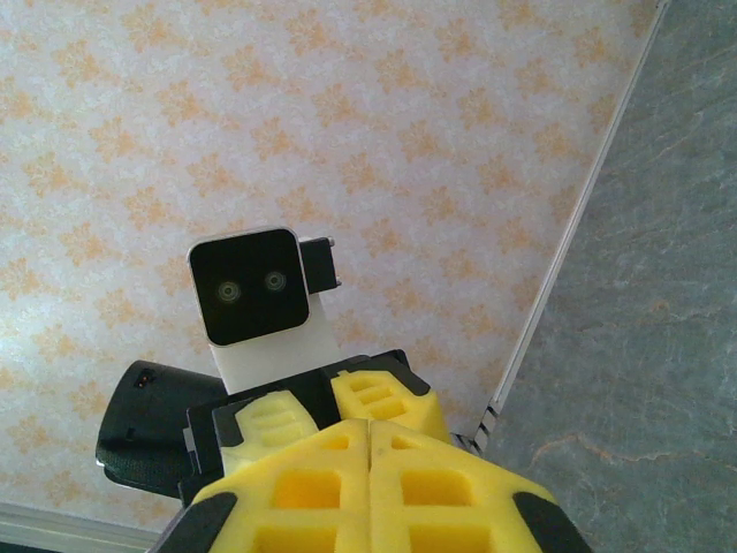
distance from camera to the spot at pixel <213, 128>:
58.3 centimetres
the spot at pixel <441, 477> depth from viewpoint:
7.1 centimetres
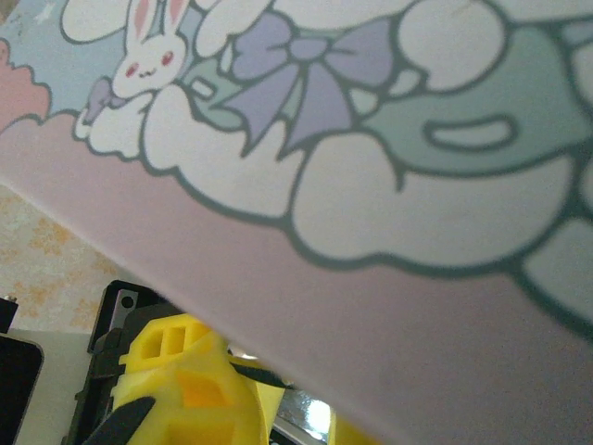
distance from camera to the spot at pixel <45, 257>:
53.3 centimetres
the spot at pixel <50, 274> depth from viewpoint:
54.0 centimetres
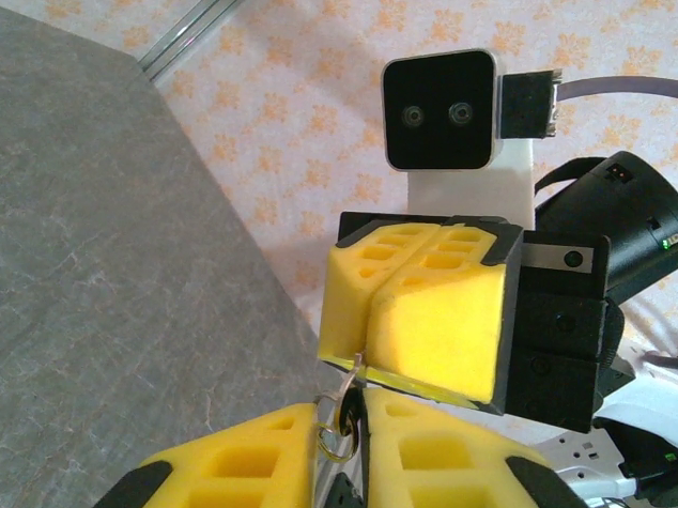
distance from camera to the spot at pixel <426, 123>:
15.9 centimetres
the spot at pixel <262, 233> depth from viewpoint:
80.1 centimetres
